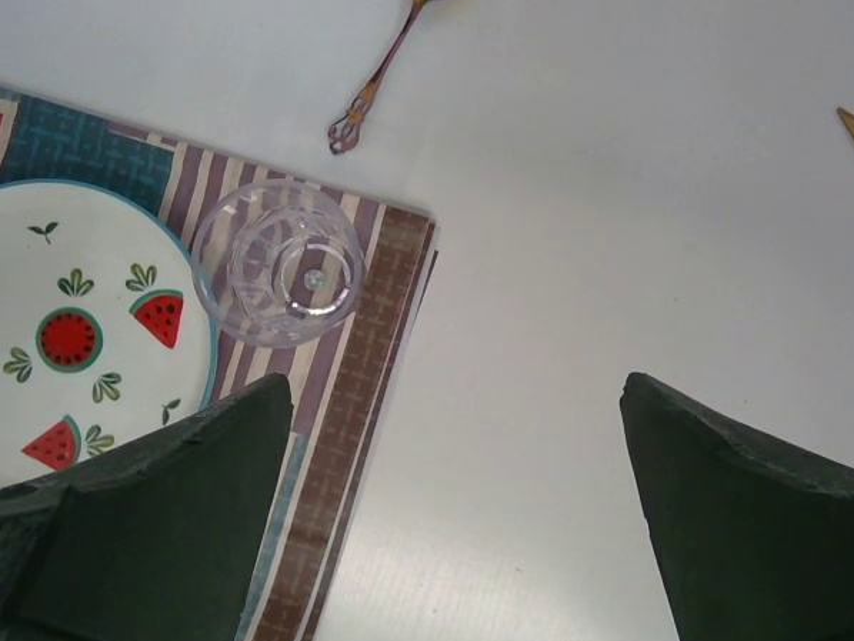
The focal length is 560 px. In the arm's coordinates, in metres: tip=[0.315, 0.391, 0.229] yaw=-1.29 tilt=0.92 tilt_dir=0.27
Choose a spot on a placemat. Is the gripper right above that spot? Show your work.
Placemat: at (176, 177)
Where the gripper would land: (448, 354)
Gap right in the picture ≈ -0.178 m
Gap up in the picture ≈ 0.115 m
Picture right, in the arm's axes = (cos(yaw), sin(yaw)) = (cos(-1.29), sin(-1.29)) = (0.277, -0.961)
Picture up, in the arm's axes = (-sin(yaw), cos(yaw)) = (0.961, 0.277)
Move = gap right × picture right + gap up × picture up = -0.178 × (0.277, -0.961) + 0.115 × (0.961, 0.277) = (0.061, 0.203) m
New position = tip + move = (0.315, 0.391) + (0.061, 0.203) = (0.376, 0.594) m
Length of the move = √(0.061² + 0.203²) = 0.212 m
Lined up (within 0.02 m)? 0.212 ≥ 0.02, so no
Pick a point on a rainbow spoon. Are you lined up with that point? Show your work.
Rainbow spoon: at (347, 133)
Where the gripper would land: (448, 354)
Gap right in the picture ≈ -0.066 m
Gap up in the picture ≈ 0.145 m
Picture right, in the arm's axes = (cos(yaw), sin(yaw)) = (cos(-1.29), sin(-1.29)) = (0.277, -0.961)
Picture up, in the arm's axes = (-sin(yaw), cos(yaw)) = (0.961, 0.277)
Move = gap right × picture right + gap up × picture up = -0.066 × (0.277, -0.961) + 0.145 × (0.961, 0.277) = (0.121, 0.104) m
New position = tip + move = (0.315, 0.391) + (0.121, 0.104) = (0.436, 0.495) m
Length of the move = √(0.121² + 0.104²) = 0.160 m
Lined up (within 0.02 m)? 0.160 ≥ 0.02, so no
